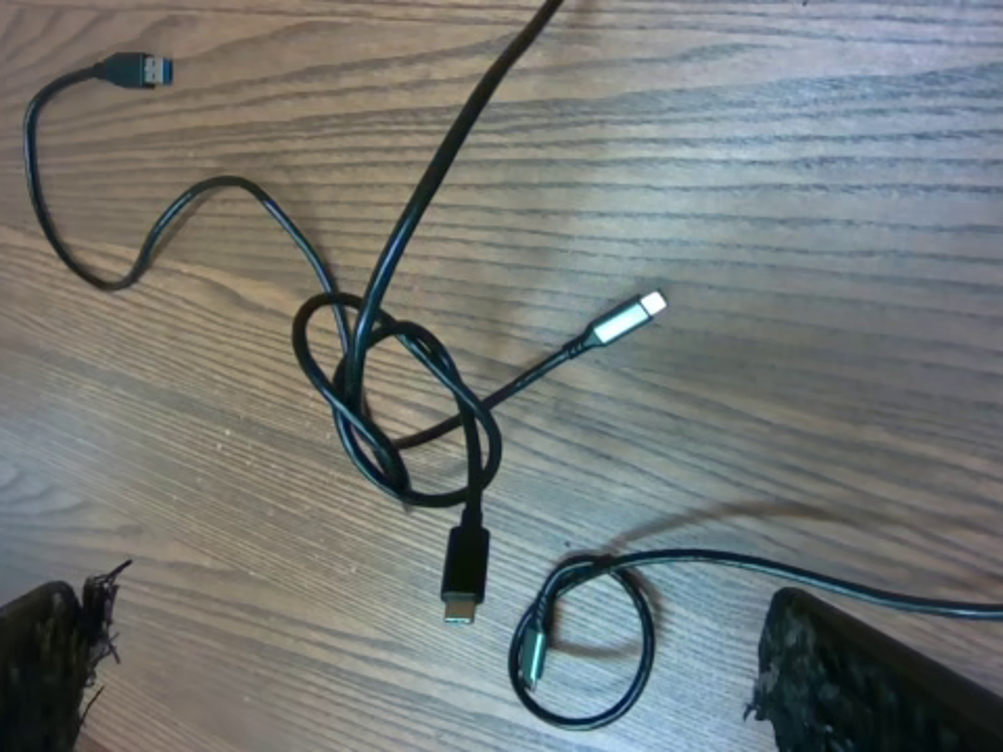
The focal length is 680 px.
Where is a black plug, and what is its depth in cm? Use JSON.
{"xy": [467, 552], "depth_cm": 19.5}
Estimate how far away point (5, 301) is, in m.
0.42
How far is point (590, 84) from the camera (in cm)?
25.1
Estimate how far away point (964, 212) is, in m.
0.21
